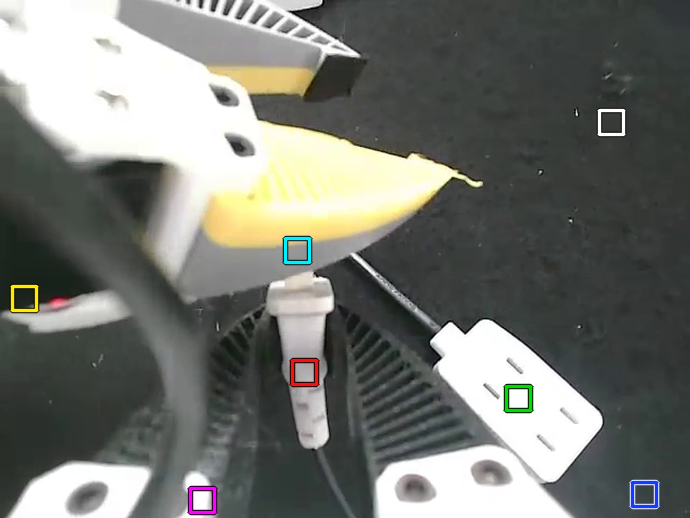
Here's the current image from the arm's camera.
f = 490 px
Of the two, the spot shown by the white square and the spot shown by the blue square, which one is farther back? the spot shown by the white square
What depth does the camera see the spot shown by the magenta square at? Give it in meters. about 0.07 m
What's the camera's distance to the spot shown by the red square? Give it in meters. about 0.12 m
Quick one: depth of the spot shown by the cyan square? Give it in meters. about 0.08 m
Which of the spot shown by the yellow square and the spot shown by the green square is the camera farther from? the spot shown by the green square
